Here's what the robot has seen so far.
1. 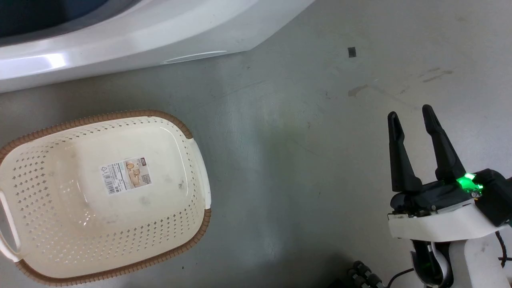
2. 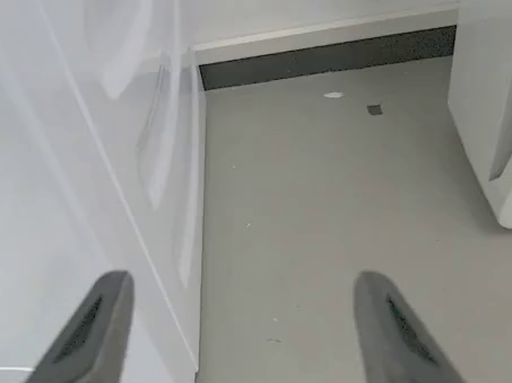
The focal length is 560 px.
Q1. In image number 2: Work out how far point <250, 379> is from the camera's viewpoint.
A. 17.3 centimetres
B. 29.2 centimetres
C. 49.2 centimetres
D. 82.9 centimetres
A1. C

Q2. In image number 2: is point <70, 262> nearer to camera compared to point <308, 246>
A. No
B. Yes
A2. B

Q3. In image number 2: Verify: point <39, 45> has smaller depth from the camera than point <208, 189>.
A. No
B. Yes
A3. B

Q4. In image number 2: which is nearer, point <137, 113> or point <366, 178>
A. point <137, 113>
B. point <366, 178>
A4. A

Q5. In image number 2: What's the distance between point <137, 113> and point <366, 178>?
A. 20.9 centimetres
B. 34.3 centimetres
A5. B

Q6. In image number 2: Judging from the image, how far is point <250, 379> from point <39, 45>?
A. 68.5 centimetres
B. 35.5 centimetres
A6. B

